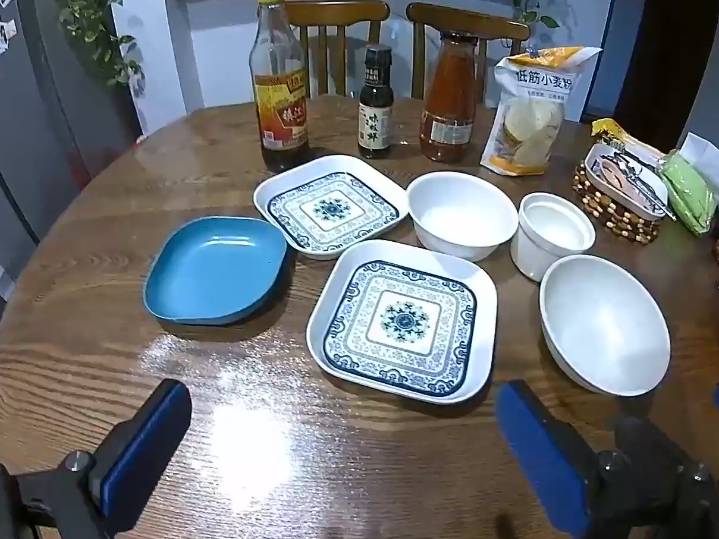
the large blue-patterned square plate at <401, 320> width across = 152mm
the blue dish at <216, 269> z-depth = 342mm
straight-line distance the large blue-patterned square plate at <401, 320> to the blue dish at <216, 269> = 184mm
